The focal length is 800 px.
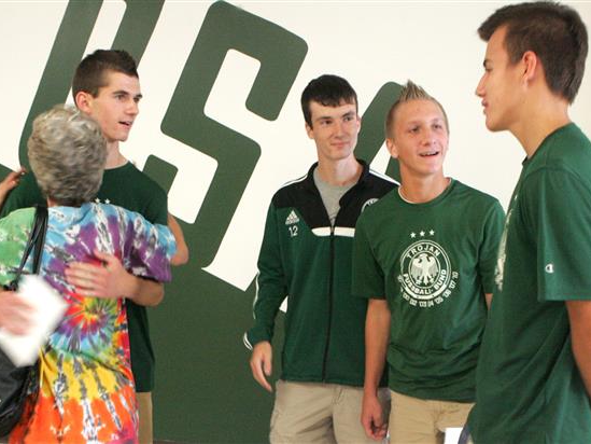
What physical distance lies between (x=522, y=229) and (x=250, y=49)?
1984mm

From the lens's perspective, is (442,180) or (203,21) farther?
(203,21)

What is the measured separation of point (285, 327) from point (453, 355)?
22.5 inches

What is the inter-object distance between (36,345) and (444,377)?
1.07m

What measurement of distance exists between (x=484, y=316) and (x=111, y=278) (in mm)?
1038

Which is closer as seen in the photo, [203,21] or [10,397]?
[10,397]

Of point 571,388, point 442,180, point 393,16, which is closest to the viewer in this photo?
point 571,388

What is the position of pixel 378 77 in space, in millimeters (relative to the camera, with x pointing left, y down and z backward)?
(-321, -561, -3122)

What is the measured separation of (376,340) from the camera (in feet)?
7.56

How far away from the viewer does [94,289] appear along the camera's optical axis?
5.57 ft

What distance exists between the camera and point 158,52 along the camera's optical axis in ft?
11.0

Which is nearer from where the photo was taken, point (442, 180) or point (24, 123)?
point (442, 180)

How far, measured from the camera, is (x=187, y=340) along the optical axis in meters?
3.31

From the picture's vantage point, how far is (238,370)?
3268mm

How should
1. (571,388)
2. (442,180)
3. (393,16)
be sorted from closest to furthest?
(571,388)
(442,180)
(393,16)

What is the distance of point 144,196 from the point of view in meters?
2.17

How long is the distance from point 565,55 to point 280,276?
1.22 meters

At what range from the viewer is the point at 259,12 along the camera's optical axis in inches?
128

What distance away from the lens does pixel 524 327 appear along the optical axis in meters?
1.50

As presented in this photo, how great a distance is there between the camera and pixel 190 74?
331cm

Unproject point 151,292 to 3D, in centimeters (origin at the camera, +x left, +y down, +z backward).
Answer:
(34, 17, -190)

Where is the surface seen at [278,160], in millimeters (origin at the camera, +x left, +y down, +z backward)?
(69, -248, -3220)

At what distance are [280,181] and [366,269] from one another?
1.01 meters
